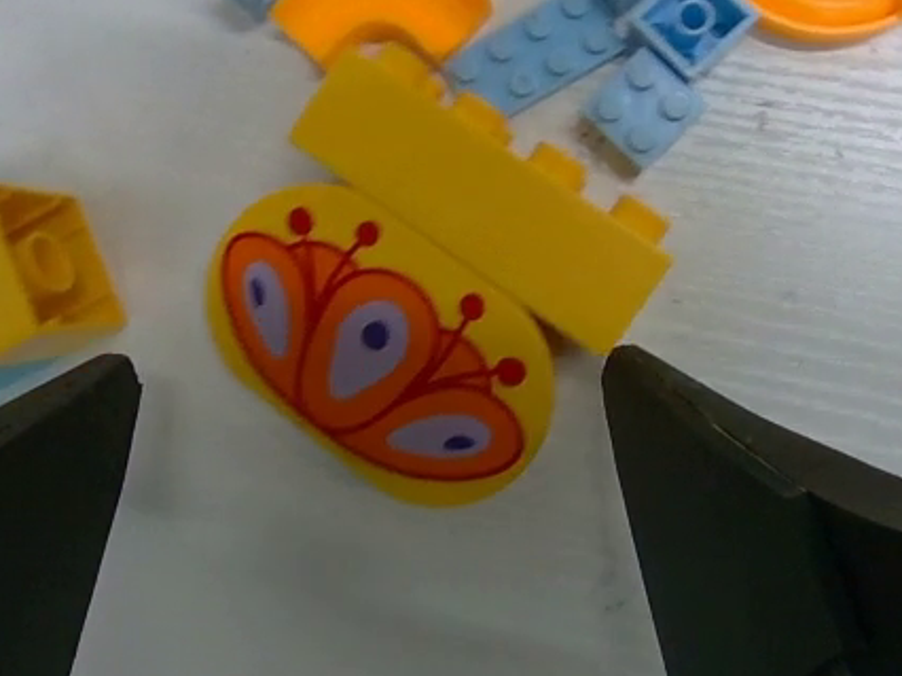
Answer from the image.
**Measure the sideways offset of the long yellow brick located at (490, 200) from the jaws.**
For the long yellow brick located at (490, 200): 2 cm to the right.

